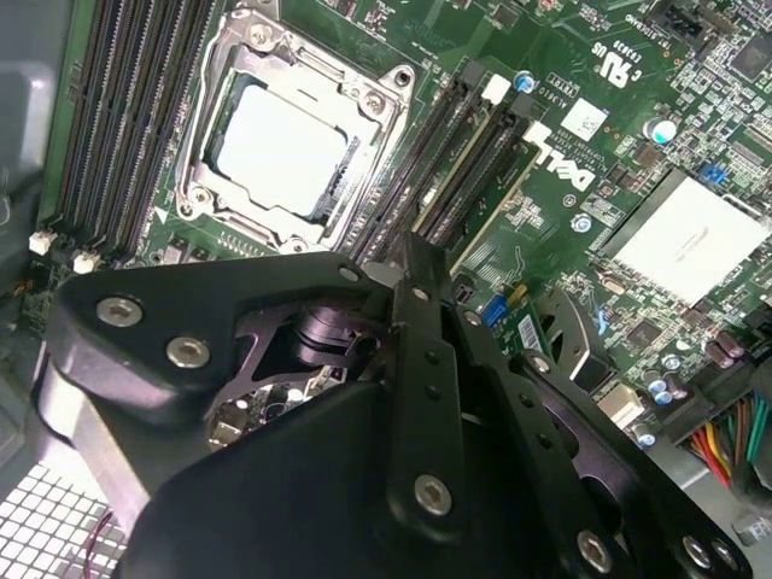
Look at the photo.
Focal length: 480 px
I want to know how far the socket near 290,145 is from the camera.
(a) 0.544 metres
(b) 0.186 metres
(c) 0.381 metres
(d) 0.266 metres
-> b
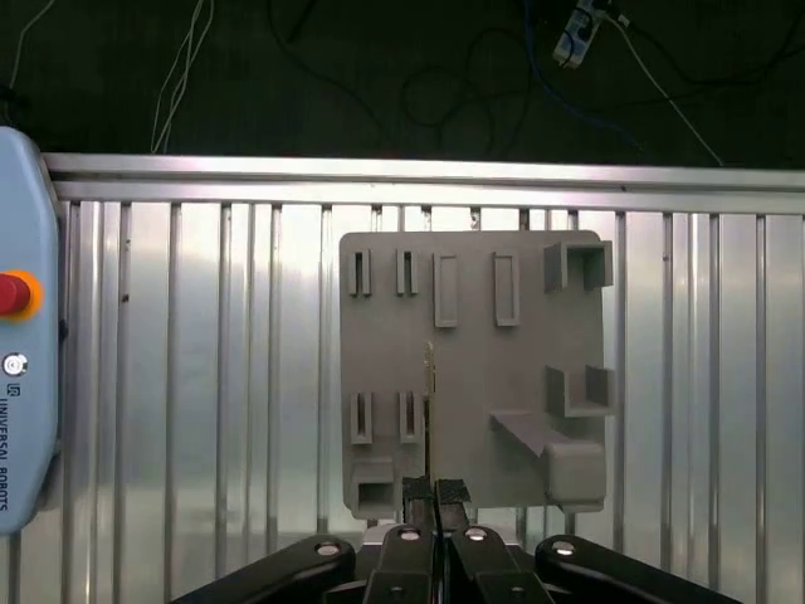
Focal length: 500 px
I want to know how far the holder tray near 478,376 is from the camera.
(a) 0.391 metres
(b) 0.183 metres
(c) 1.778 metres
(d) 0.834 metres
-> a
